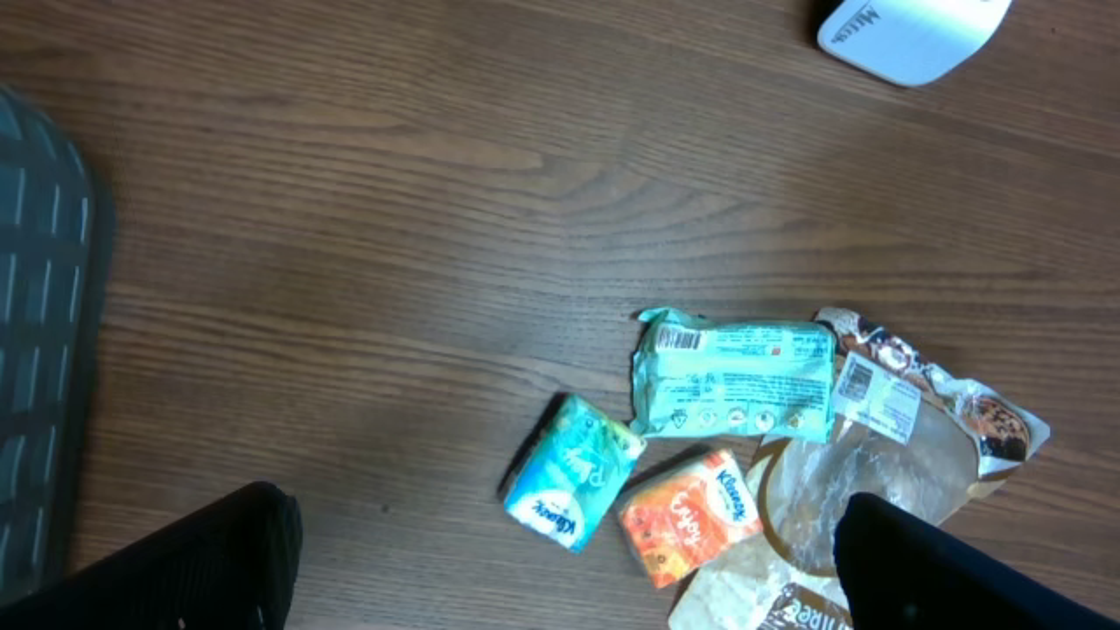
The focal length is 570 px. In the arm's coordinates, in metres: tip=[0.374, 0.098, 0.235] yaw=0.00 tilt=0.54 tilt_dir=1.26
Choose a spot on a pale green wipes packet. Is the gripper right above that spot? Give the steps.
Pale green wipes packet: pixel (732, 378)
Going straight down, the gripper lands at: (485, 395)
Error right in the image: about 0.141 m
Error up in the image: about 0.012 m
Image right, in the arm's axes = (cos(yaw), sin(yaw)) = (cos(0.00), sin(0.00)) = (1.000, 0.000)
Image up, in the arm's axes = (-sin(yaw), cos(yaw)) = (0.000, 1.000)
Move = error right * image right + error up * image up = 0.141 * (1.000, 0.000) + 0.012 * (0.000, 1.000) = (0.141, 0.012) m
New position = tip + move = (0.374, 0.098) + (0.141, 0.012) = (0.515, 0.110) m
Distance to move = sqrt(0.141^2 + 0.012^2) = 0.142 m
Lined up (within 0.02 m)? 0.142 >= 0.02, so no
